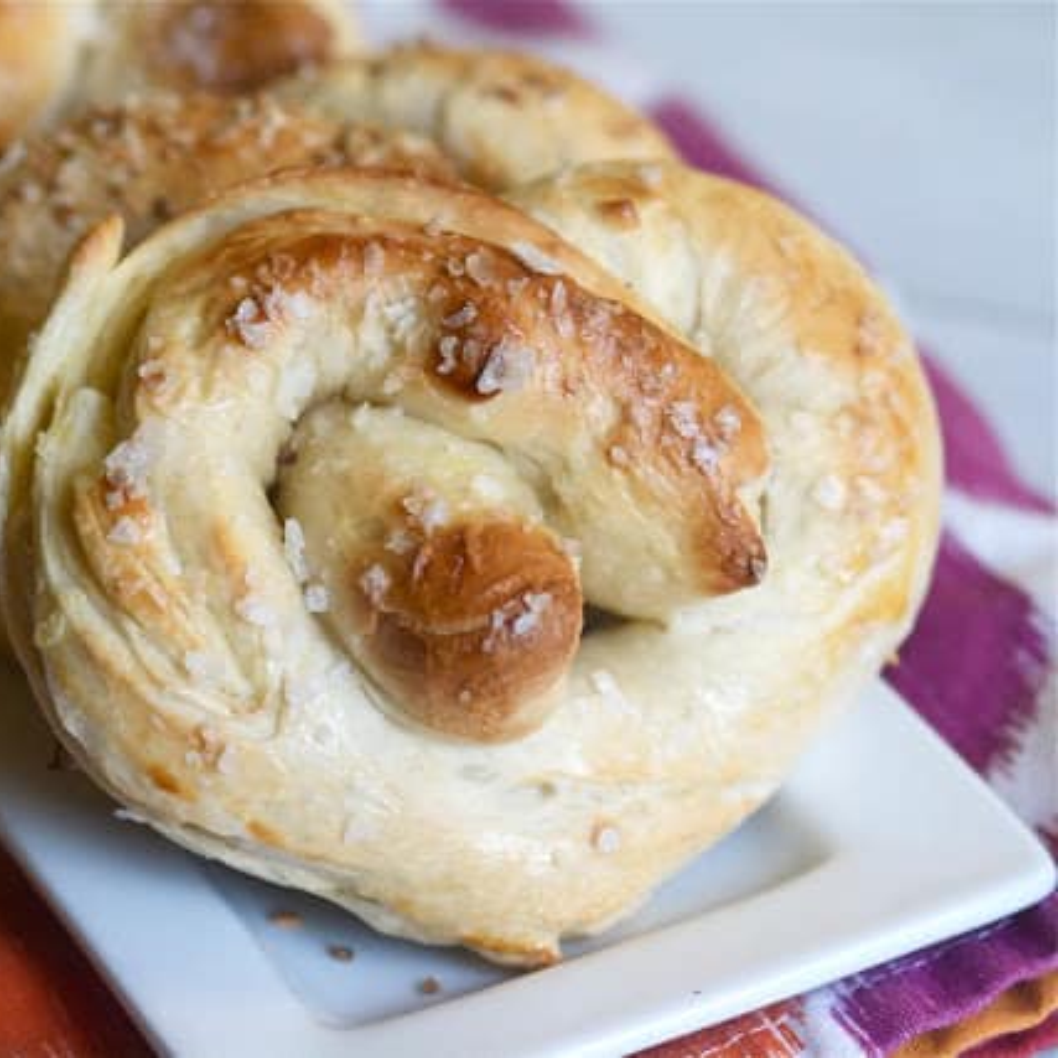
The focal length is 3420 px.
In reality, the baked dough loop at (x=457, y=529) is 100 mm wide.
